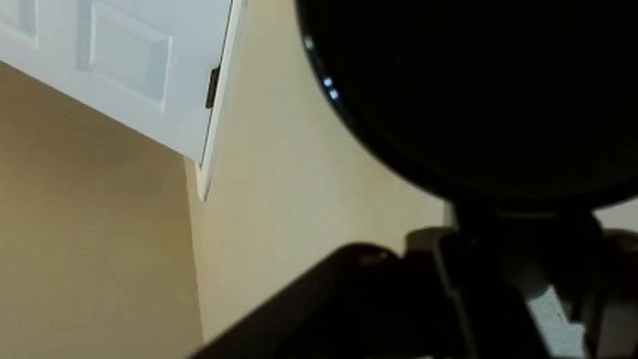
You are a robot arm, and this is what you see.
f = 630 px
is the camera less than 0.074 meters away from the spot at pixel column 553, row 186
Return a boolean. false
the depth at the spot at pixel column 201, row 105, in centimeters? The camera is 115.6 centimeters from the spot at pixel column 201, row 105.
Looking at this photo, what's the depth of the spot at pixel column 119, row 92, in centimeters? I'd estimate 122.5 centimeters.
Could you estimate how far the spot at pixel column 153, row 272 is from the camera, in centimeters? It's 124.5 centimeters away.
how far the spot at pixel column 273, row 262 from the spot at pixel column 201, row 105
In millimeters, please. Approximately 441 millimeters.
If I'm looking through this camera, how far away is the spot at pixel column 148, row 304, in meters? The camera is 1.215 meters from the spot at pixel column 148, row 304.
